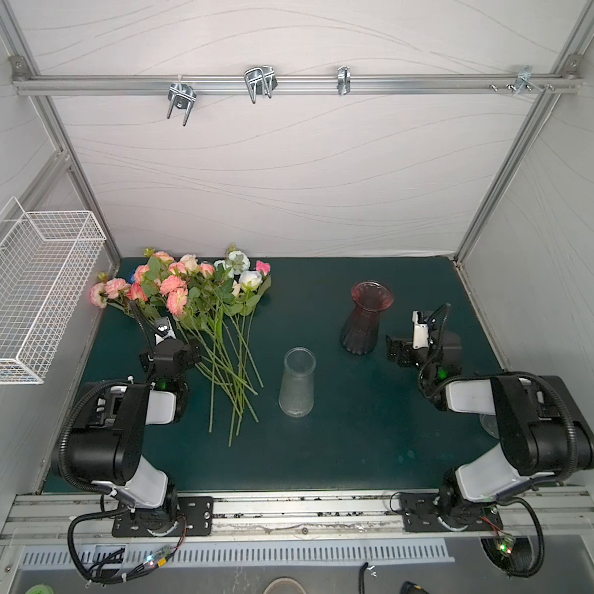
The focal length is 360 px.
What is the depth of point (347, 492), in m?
0.789
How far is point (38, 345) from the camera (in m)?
0.597
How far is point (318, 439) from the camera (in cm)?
86.5
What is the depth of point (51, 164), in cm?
90.7
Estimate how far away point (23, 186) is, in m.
0.827
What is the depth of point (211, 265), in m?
1.147
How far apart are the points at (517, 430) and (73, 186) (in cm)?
115.1
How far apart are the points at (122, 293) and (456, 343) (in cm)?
91.7
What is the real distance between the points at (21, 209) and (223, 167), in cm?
49.4
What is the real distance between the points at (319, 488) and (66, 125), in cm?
107.1
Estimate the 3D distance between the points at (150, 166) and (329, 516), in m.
0.981
